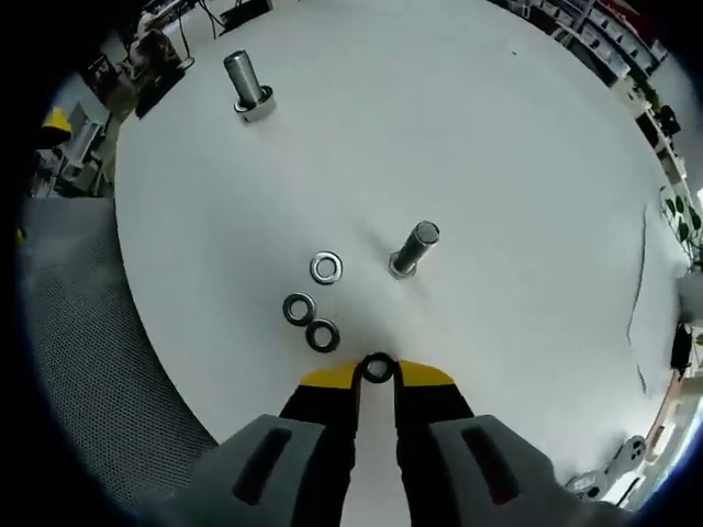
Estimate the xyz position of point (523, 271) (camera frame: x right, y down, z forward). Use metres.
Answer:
(0.106, 0.006, 0.134)

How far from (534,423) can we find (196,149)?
37.3 centimetres

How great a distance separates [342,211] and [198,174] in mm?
136

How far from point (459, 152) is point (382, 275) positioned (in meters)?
0.11

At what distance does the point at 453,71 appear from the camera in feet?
0.58

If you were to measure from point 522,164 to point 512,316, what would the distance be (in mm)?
127

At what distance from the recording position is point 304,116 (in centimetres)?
15.7

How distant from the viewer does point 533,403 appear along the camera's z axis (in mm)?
115

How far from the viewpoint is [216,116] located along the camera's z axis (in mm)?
162

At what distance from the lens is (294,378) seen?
12.0 centimetres

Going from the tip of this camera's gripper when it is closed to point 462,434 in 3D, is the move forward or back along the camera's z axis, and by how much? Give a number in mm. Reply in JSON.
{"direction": "back", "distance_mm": 78}

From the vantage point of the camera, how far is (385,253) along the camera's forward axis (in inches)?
5.33

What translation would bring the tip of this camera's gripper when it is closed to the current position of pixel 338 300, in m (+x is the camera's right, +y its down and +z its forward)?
(-0.028, -0.034, 0.002)

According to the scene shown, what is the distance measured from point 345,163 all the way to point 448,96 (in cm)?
12.7

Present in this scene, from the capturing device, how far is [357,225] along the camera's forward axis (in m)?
0.14

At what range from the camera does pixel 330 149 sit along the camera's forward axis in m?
0.15

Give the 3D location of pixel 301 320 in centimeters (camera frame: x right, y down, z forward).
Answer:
(-3.8, 3.3, 12.7)

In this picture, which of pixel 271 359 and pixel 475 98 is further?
pixel 475 98

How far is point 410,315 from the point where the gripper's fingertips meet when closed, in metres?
0.03

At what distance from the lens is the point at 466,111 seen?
162 mm

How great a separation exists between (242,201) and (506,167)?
0.663 ft

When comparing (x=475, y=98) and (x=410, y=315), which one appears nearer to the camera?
(x=410, y=315)

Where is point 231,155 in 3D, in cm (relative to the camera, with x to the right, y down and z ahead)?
(-11.2, -8.7, 15.1)

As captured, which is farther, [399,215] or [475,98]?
[475,98]

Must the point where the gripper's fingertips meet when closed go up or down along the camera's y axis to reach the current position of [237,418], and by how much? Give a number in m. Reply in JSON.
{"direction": "down", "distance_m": 0.051}
